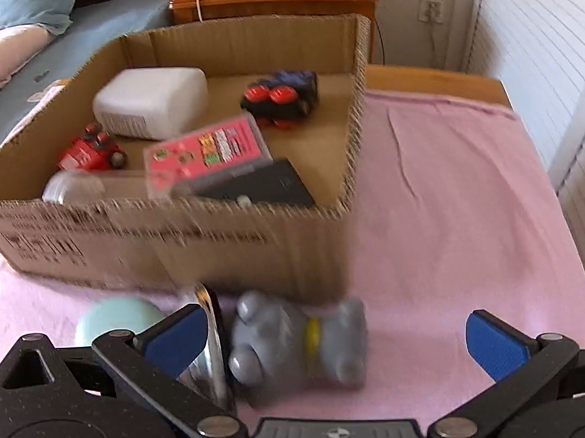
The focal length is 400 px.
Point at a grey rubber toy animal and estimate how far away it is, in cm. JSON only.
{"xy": [281, 350], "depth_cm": 16.9}
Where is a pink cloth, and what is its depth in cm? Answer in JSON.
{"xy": [461, 225], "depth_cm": 26.2}
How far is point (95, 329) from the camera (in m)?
0.187
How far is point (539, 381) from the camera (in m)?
0.068
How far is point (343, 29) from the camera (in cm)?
33.6
